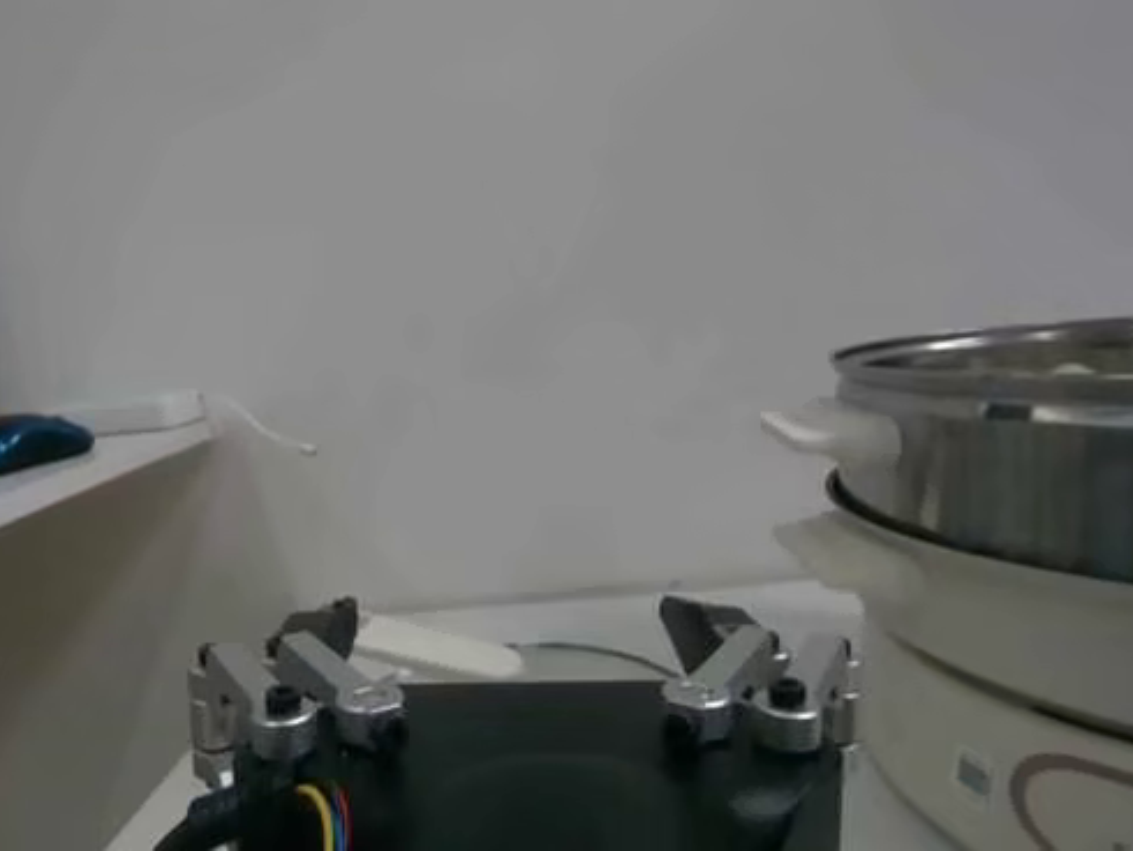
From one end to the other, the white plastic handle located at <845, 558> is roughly 7.0 centimeters.
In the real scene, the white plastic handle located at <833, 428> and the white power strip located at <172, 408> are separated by 50.9 centimeters, point to point.
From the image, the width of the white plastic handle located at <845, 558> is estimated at 2.9 centimeters.
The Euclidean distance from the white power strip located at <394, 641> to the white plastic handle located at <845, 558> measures 26.1 centimeters.
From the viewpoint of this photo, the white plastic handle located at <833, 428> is 35.0 centimeters away.
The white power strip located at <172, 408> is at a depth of 63.8 centimeters.
